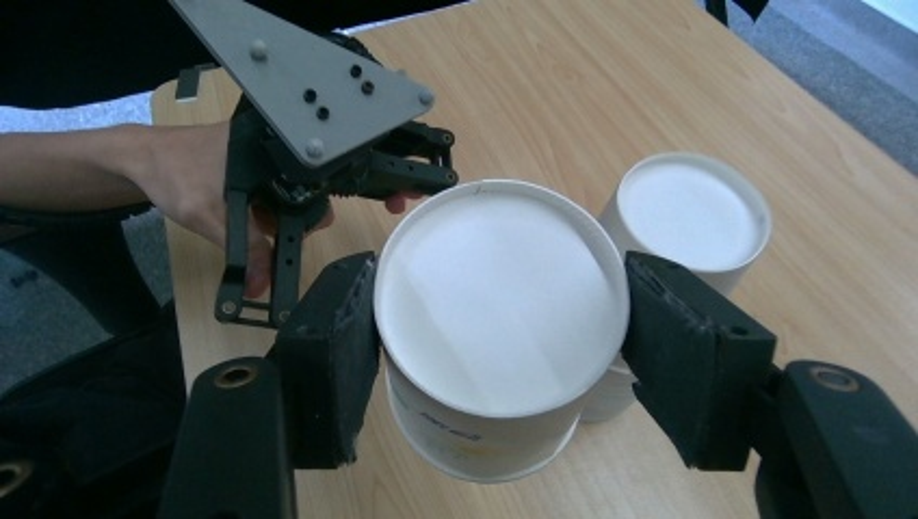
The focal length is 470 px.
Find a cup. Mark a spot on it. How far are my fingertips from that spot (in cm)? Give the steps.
Where the fingertips would meet: pixel (495, 286), depth ~ 11.2 cm
Cup: pixel (488, 414), depth ~ 8.1 cm
Ahead = object depth - fingertip depth = 8.1 - 11.2 = -3.1 cm
Right of the fingertips ~ -0.4 cm
Down from the fingertips ~ 2.0 cm
Distance = sqrt(ahead**2 + right**2 + down**2) = sqrt((-3.1)**2 + (-0.4)**2 + 2.0**2) = 3.7 cm
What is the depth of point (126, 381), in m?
0.409
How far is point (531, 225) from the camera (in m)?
0.100
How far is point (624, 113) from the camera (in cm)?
44.7
